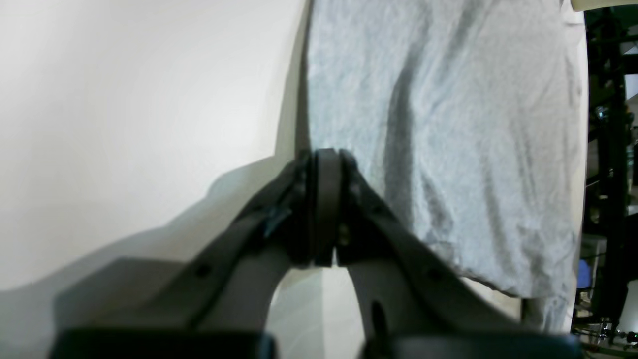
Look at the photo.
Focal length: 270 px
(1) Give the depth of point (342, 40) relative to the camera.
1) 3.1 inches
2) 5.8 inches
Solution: 2
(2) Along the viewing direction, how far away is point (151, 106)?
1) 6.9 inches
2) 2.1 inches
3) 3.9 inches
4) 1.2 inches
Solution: 3
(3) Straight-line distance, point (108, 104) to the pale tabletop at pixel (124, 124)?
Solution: 0.3 inches.
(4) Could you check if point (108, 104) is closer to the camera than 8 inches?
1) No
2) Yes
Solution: 2
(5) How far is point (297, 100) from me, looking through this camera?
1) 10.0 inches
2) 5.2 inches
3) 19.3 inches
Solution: 2
